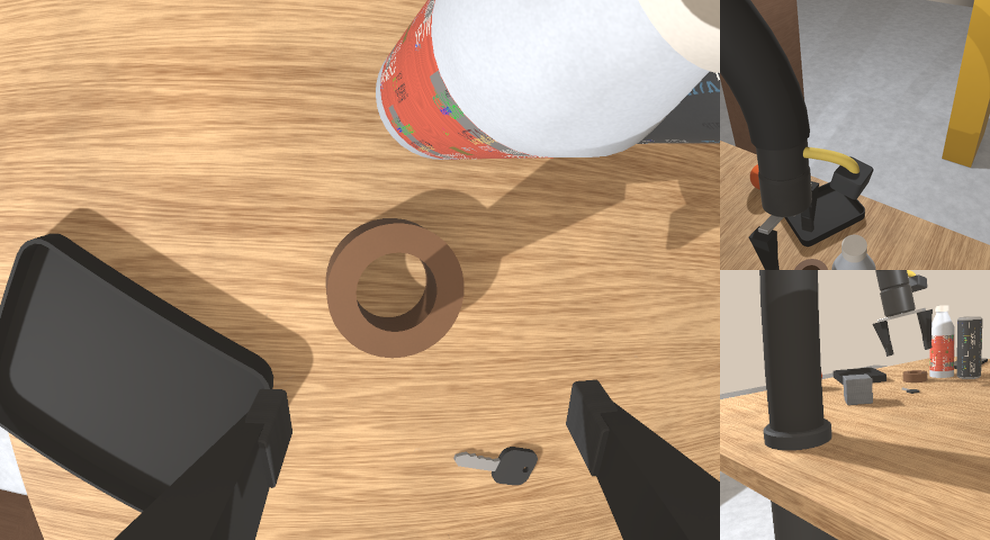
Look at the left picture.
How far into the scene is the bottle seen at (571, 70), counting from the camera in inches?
2.6

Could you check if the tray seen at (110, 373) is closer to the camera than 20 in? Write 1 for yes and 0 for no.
1

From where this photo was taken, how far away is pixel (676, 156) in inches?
8.1

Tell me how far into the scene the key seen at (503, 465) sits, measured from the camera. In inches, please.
9.0

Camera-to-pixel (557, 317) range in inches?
8.6

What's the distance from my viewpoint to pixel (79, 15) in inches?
6.6

